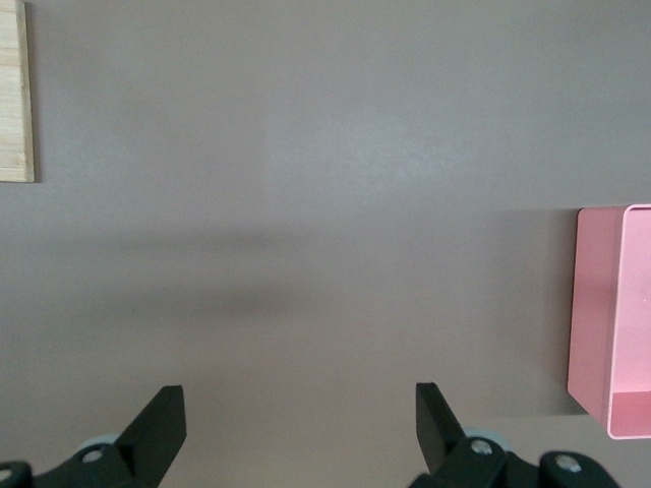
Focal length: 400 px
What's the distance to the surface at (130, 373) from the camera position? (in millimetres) approximately 599 mm
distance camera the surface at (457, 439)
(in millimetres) approximately 113 mm
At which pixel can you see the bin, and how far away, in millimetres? (611, 315), 522 mm
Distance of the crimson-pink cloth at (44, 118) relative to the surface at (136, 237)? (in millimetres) no crimson-pink cloth visible
